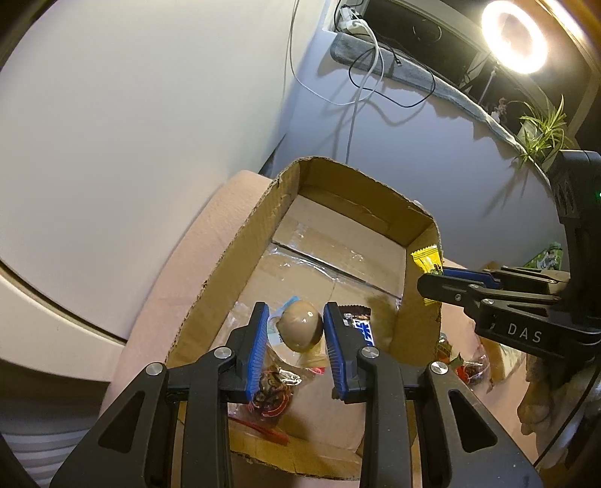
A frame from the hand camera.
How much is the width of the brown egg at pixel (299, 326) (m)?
The span of the brown egg at pixel (299, 326) from edge to edge is 0.023 m.

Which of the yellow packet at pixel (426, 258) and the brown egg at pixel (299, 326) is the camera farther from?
Between the yellow packet at pixel (426, 258) and the brown egg at pixel (299, 326), the one lying at greater depth is the yellow packet.

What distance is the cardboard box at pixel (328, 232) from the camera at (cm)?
Relative to the camera, the cardboard box at pixel (328, 232) sits at a depth of 25.3 cm.

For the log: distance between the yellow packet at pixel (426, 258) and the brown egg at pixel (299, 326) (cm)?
The vector from the yellow packet at pixel (426, 258) to the brown egg at pixel (299, 326) has a length of 12.0 cm.

